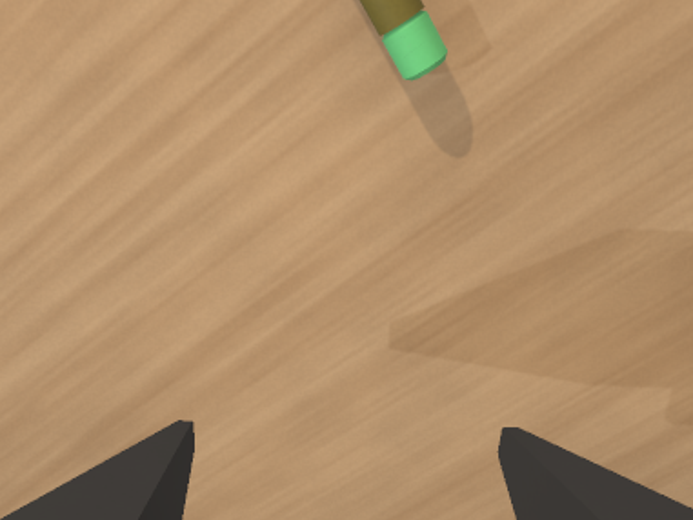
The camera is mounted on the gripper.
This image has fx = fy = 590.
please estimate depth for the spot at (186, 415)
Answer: 144 mm
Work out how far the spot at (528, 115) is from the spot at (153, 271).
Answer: 86 mm
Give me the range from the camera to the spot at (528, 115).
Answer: 120 mm
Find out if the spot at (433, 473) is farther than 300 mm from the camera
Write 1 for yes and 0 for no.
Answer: 0
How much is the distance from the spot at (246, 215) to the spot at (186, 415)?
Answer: 56 mm
